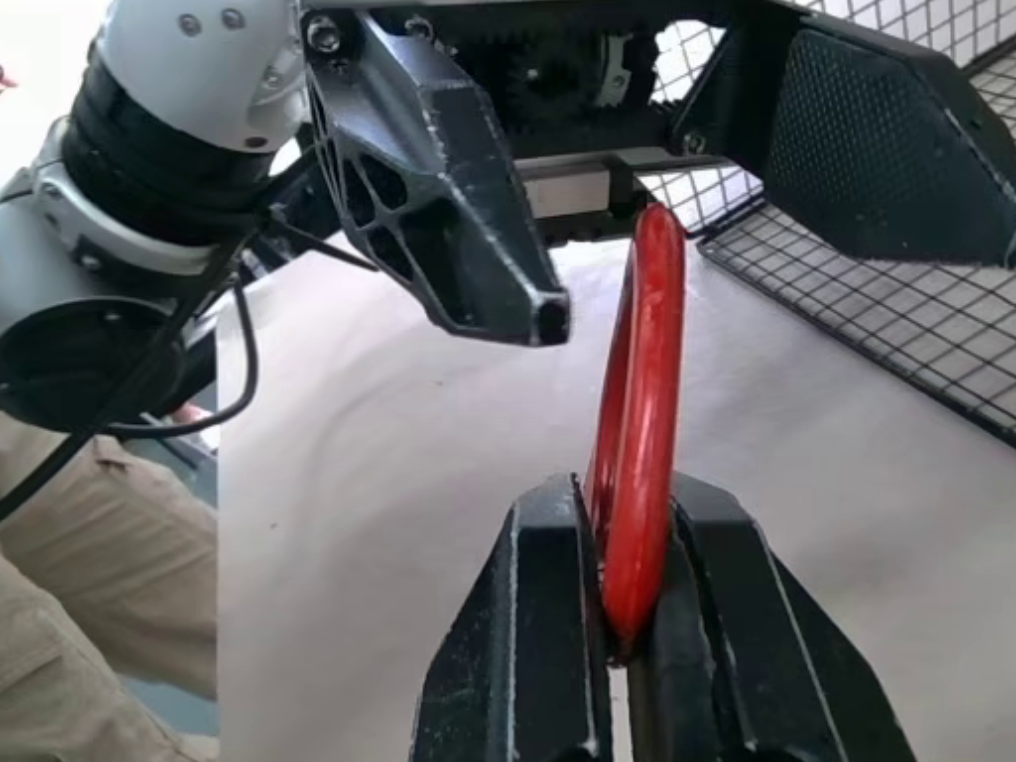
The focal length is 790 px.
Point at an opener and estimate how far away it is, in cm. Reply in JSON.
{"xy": [637, 405], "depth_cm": 6.6}
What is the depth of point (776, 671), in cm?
6.2
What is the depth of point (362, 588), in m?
0.286
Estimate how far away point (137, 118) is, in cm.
21.1
